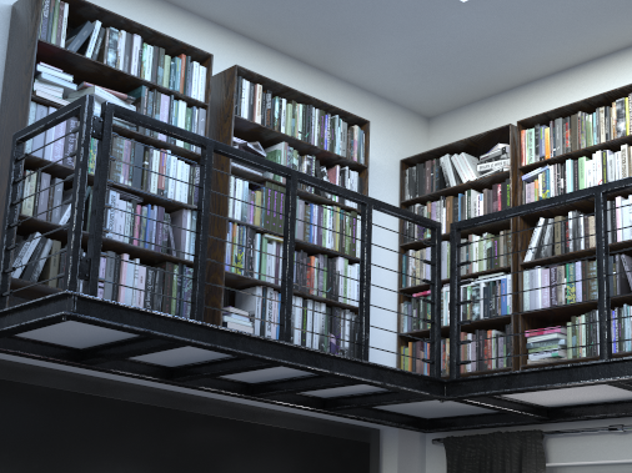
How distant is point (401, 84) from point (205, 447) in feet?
8.65

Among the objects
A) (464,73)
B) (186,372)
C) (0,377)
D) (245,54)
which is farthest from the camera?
(464,73)

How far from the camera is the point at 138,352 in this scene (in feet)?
15.9

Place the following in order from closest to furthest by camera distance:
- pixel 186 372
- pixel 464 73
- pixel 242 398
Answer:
pixel 186 372 < pixel 242 398 < pixel 464 73

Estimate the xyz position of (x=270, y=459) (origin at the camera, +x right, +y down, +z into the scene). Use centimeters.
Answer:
(-25, 124, 610)

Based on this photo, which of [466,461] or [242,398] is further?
[466,461]

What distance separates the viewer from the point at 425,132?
7.45m

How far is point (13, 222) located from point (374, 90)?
3.06 meters

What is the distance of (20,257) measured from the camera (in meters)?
4.84

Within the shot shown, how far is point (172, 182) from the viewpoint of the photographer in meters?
5.50

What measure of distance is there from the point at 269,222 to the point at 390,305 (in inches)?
51.1

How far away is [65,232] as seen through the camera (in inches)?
199

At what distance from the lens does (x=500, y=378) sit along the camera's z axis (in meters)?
5.41

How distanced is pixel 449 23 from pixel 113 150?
82.8 inches

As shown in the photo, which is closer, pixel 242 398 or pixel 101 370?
pixel 101 370

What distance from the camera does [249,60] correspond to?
644 cm

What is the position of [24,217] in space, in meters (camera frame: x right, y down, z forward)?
(-1.30, -0.08, 4.86)

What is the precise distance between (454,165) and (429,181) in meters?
0.20

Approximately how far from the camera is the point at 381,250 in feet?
22.7

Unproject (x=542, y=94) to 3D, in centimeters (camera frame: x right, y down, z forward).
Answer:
(136, -86, 686)

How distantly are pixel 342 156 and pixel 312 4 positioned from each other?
877 millimetres

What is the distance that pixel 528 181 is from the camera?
21.3 ft

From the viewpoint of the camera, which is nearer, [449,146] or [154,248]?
[154,248]
